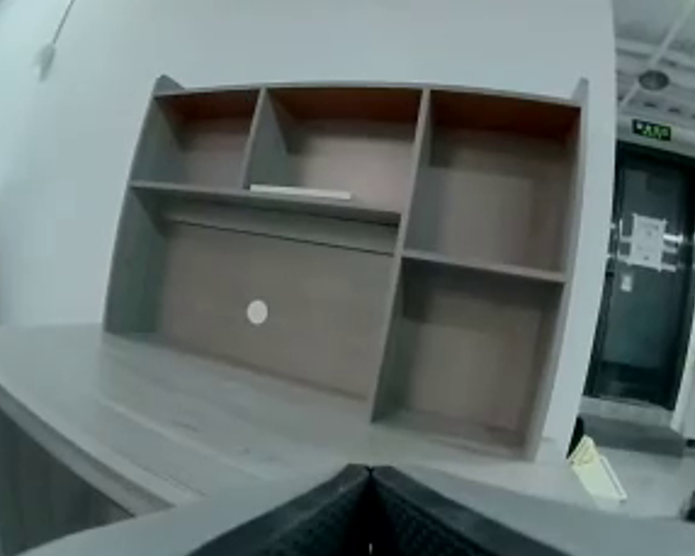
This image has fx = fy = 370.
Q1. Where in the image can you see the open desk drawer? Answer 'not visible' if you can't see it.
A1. not visible

